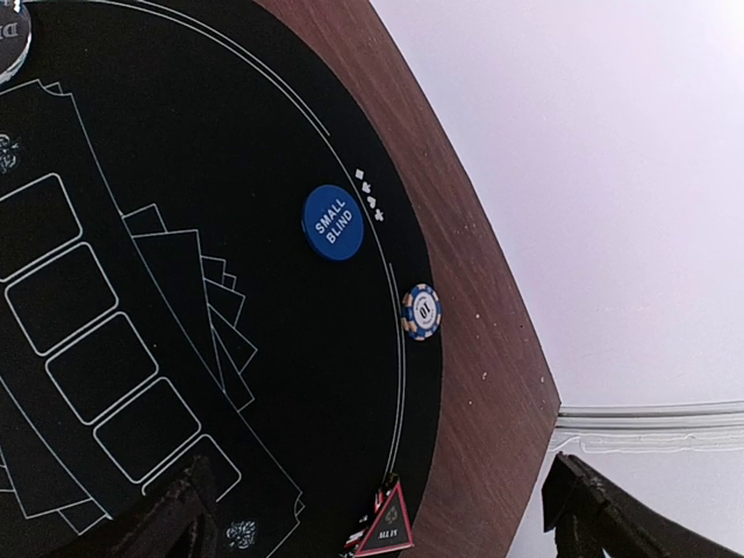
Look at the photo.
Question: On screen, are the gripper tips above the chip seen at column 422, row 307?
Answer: No

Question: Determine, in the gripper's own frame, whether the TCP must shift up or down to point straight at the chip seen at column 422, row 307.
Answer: Down

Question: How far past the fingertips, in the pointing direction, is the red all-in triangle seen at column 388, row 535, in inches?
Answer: 3.1 in

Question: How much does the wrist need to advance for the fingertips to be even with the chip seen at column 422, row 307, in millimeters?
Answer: 197 mm

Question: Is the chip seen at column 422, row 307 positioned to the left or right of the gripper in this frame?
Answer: Right

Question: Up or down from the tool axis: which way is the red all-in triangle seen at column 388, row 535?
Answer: Down

